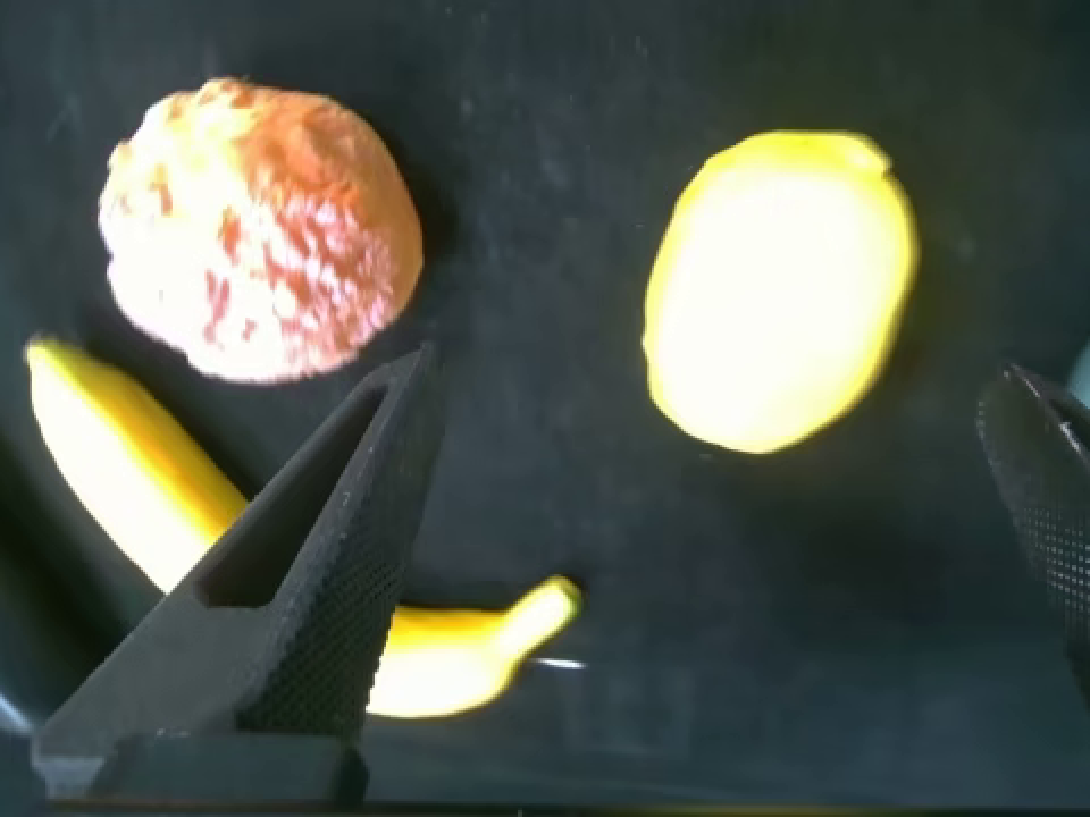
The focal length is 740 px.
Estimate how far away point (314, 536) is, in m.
0.09
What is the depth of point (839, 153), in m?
0.15
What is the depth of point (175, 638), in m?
0.07
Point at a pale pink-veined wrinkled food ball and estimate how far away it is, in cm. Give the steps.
Pixel: (257, 212)
Edge pixels: (261, 87), (261, 382)
Span in the image = 382 − 87 = 295 px
True span ≈ 7.1 cm
Depth = focal length × true span / span in the image = 740 × 7.1 / 295 = 17.8 cm
